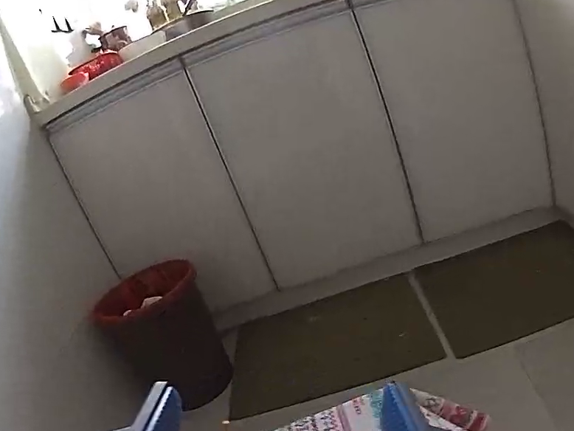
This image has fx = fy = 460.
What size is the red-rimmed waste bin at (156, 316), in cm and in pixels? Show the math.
Real size ≈ 36.0 cm
Opposite edges: (135, 273), (190, 409)
Apparent size = √((190 − 135)² + (409 − 273)²) = 147 px
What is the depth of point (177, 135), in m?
1.00
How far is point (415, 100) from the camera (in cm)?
95.6
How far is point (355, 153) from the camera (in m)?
1.02
